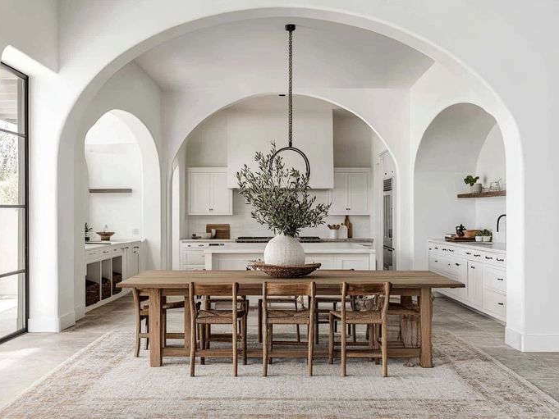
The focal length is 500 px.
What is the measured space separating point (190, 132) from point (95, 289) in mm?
2960

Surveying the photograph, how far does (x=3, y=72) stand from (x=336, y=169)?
22.9 ft

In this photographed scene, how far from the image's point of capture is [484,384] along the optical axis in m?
3.71

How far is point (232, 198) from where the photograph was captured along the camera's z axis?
1077 cm

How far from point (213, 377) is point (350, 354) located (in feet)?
3.55

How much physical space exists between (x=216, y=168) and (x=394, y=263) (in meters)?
4.22

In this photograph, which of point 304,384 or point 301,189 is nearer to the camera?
point 304,384

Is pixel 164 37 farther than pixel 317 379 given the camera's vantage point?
Yes

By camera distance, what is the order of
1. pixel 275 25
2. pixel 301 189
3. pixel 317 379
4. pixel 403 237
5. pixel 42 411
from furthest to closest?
pixel 403 237 > pixel 275 25 > pixel 301 189 > pixel 317 379 > pixel 42 411

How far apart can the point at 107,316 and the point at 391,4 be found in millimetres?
4867

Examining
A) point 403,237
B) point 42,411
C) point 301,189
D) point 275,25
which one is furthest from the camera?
point 403,237

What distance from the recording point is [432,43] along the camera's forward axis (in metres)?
4.82

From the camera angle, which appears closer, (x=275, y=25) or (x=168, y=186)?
(x=275, y=25)

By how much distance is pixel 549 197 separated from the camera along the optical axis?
186 inches

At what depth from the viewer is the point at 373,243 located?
10570mm

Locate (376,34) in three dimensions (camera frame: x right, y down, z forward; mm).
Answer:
(1146, -2068, 5940)

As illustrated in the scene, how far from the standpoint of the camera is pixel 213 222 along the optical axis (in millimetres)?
10973

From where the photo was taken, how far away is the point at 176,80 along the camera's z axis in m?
7.77

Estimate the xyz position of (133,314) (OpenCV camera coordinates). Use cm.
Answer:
(-188, 135, 650)

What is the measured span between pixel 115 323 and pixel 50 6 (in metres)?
3.49

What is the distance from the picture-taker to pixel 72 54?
5178mm

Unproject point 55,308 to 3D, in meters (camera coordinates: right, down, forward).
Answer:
(-2.36, 1.05, 5.32)

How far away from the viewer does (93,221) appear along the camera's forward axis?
32.6 feet
